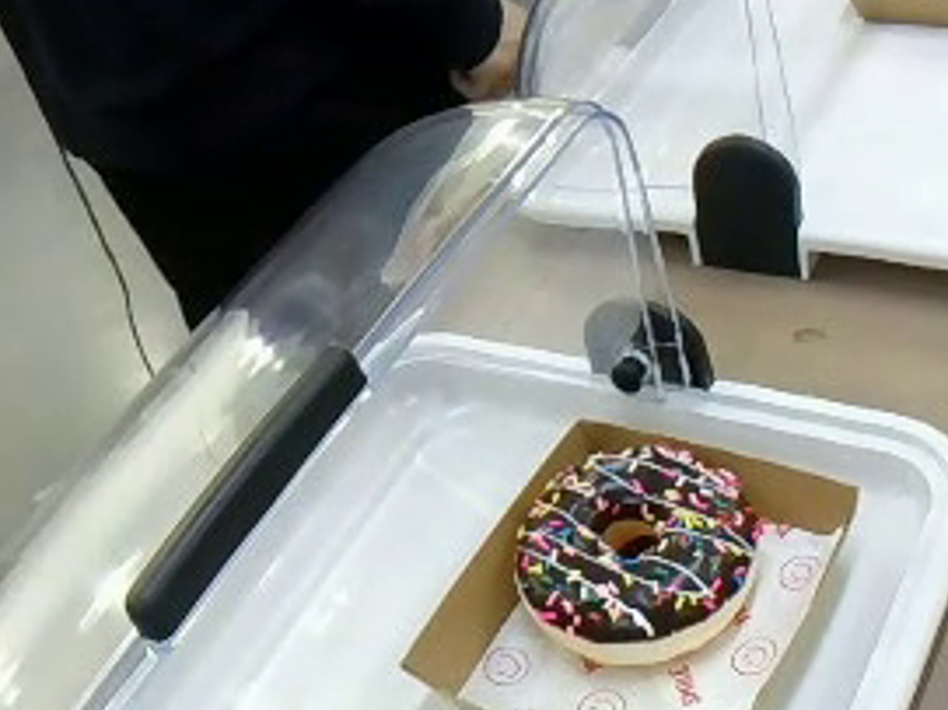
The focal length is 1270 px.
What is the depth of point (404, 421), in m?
0.59
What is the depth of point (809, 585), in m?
0.47
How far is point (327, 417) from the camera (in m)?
0.33
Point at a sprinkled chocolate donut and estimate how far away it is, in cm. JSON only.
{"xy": [634, 564], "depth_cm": 47.0}
